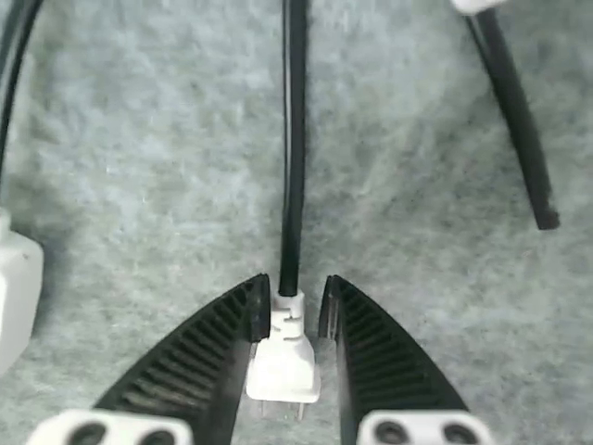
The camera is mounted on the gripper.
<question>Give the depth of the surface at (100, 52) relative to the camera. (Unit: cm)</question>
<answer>Approximately 10.0 centimetres.</answer>
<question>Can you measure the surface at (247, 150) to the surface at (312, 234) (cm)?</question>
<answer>Approximately 3.0 centimetres.</answer>
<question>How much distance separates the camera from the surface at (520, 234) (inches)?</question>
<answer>Approximately 4.7 inches.</answer>
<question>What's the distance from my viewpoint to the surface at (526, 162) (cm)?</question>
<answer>Approximately 10.7 centimetres.</answer>
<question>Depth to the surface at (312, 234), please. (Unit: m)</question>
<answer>Approximately 0.121 metres.</answer>
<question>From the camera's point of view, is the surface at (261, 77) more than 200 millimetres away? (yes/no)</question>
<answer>No.</answer>
